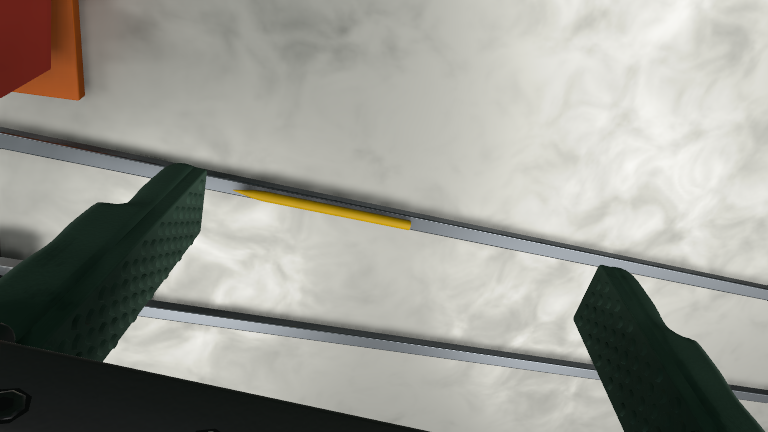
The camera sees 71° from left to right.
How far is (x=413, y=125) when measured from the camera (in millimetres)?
505

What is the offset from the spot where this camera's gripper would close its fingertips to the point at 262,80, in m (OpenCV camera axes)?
(-0.110, -0.127, 0.316)

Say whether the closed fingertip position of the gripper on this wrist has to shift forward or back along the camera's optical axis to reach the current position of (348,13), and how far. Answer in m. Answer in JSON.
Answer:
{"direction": "forward", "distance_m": 0.298}

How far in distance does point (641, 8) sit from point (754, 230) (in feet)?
1.030

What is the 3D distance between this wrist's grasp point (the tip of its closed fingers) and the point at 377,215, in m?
0.373

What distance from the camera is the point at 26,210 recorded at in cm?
49.8

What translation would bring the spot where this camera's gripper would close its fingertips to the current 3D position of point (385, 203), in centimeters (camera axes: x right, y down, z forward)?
(-0.3, -2.2, 38.9)

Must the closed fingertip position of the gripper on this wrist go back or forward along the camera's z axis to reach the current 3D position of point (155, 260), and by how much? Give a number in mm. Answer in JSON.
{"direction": "back", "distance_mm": 35}

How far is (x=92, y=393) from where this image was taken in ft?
0.191

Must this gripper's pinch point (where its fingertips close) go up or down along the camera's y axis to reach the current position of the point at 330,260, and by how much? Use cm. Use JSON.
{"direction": "down", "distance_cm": 3.8}

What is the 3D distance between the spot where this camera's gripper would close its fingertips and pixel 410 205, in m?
0.395

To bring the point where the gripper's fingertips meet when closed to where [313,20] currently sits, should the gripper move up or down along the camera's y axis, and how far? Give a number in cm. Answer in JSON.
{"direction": "up", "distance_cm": 17.2}

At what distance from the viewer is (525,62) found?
49.0 centimetres

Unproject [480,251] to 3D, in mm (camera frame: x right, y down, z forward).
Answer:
(105, 39, 584)

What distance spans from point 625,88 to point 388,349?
37.2 cm

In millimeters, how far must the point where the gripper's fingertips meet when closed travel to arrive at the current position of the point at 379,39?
351

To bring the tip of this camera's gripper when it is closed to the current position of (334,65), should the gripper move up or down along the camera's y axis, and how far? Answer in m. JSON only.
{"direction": "up", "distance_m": 0.140}

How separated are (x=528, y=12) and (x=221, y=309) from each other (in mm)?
424

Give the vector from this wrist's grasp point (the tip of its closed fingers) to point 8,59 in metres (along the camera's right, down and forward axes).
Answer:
(-0.246, -0.110, 0.194)

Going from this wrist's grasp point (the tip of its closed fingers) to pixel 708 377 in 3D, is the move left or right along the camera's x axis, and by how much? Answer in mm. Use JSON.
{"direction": "right", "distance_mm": 64}
